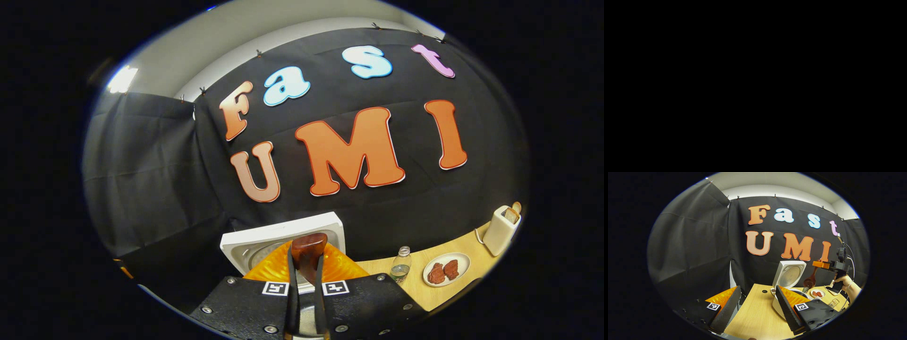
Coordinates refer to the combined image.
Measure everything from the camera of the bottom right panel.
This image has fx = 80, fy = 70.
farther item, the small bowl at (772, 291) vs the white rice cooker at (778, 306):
small bowl
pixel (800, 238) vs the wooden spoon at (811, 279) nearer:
wooden spoon at (811, 279)
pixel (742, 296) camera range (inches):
43
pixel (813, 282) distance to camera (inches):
12
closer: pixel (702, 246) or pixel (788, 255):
pixel (702, 246)
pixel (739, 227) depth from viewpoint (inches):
34
